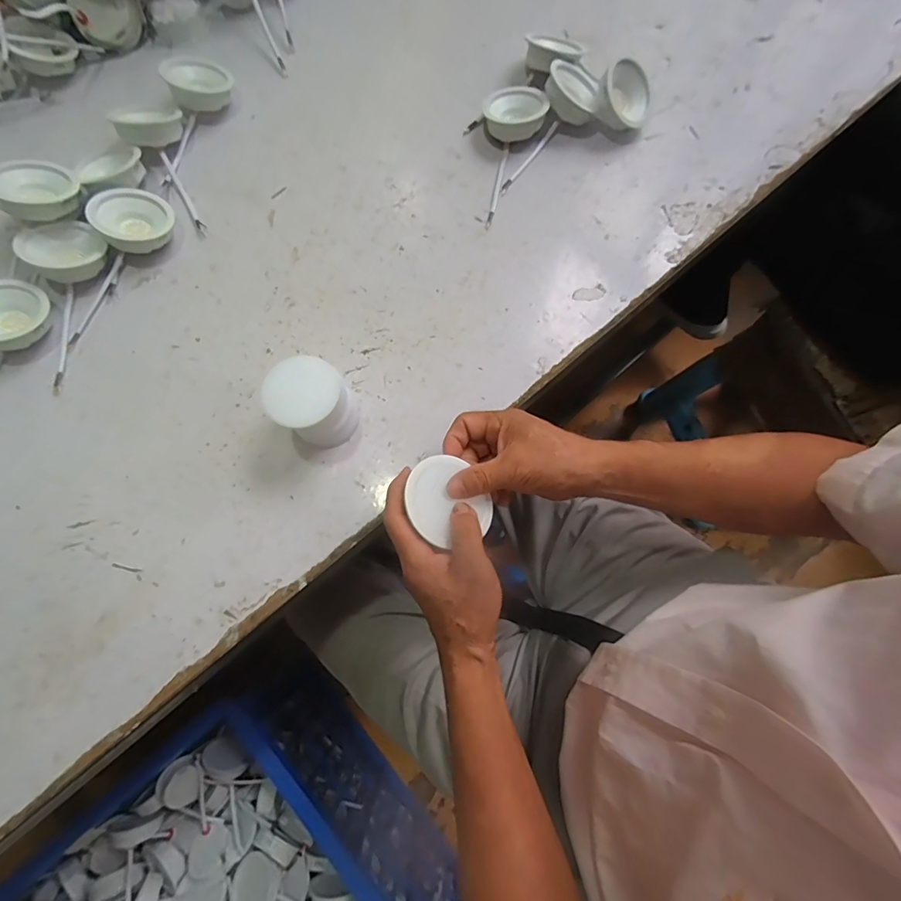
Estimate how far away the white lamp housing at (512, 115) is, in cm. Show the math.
Endpoints: (482, 109), (549, 109)
Physical span ≈ 7.4 cm
Span in the image = 549 − 482 = 67 px
Focal length ≈ 460 px
Depth = focal length × physical span ÷ span in the image = 460 × 7.4 ÷ 67 = 50.8 cm
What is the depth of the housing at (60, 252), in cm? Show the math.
Endpoints: (12, 249), (108, 249)
Physical span ≈ 9.3 cm
Span in the image = 108 − 12 = 96 px
Depth = focal length × physical span ÷ span in the image = 460 × 9.3 ÷ 96 = 44.6 cm
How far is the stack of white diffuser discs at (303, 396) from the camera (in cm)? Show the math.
Endpoints: (268, 373), (356, 428)
Physical span ≈ 8.8 cm
Span in the image = √((356 − 268)² + (428 − 373)²) = 104 px
Depth = focal length × physical span ÷ span in the image = 460 × 8.8 ÷ 104 = 38.9 cm
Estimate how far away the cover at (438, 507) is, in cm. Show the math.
Endpoints: (448, 455), (448, 551)
Physical span ≈ 7.3 cm
Span in the image = 551 − 455 = 96 px
Depth = focal length × physical span ÷ span in the image = 460 × 7.3 ÷ 96 = 35.0 cm
